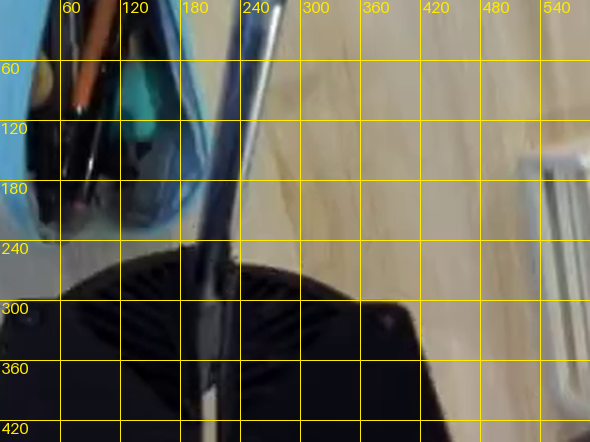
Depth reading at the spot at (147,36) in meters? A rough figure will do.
0.36 meters
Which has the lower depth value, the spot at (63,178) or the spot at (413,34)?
the spot at (63,178)
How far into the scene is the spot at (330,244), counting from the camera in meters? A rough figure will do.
0.46 meters
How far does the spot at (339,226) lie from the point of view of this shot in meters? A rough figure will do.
0.46 meters
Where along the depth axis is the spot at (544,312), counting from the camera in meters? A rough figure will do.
0.54 meters
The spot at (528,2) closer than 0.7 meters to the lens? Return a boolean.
true
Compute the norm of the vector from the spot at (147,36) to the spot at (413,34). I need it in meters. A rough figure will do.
0.19 meters
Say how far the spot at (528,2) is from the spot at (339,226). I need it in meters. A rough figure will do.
0.21 meters
